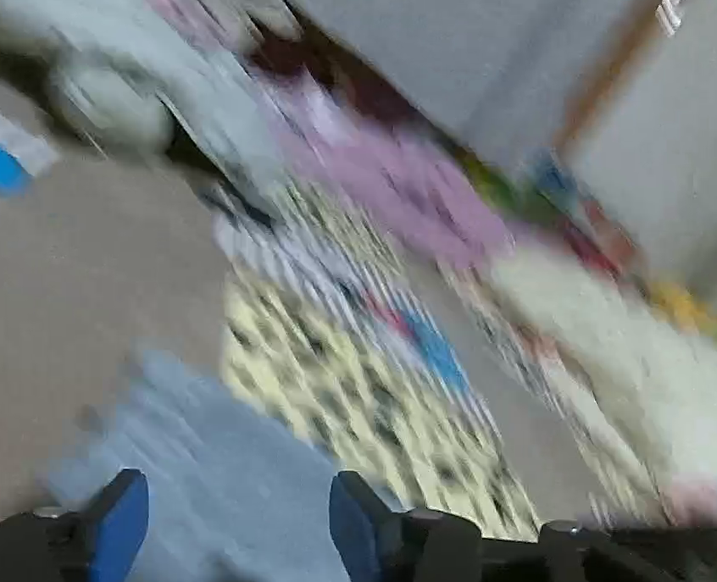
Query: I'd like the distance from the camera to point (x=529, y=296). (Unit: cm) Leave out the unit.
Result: 118.8
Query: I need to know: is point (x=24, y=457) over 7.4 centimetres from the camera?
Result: Yes
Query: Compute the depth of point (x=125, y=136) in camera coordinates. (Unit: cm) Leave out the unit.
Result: 52.5
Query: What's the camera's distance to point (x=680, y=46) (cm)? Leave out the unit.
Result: 168.2
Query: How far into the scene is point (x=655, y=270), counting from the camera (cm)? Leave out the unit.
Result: 194.0
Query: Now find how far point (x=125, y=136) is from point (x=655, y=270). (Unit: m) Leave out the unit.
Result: 1.858
